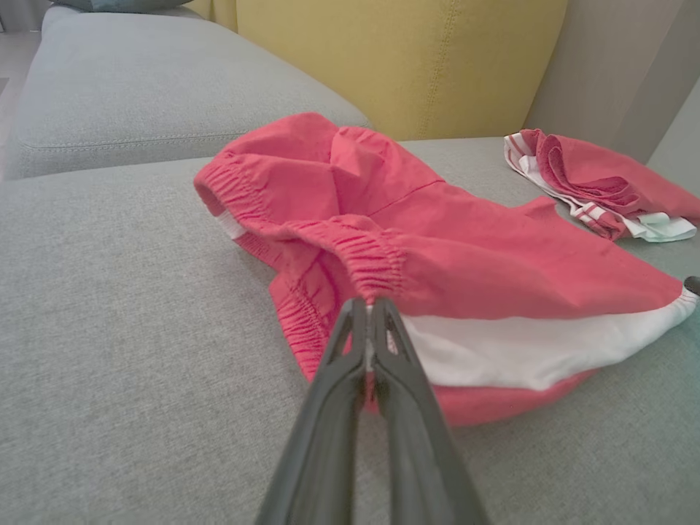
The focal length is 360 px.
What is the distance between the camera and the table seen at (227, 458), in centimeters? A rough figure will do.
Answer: no table visible
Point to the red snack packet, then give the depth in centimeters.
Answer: not in the image
Looking at this photo, what's the depth of the spot at (564, 374), in centimeters? A rough figure will do.
Answer: about 16 cm
What is the depth value of the yellow backrest seen at (397, 52), in centimeters? A rough figure will do.
Answer: about 64 cm
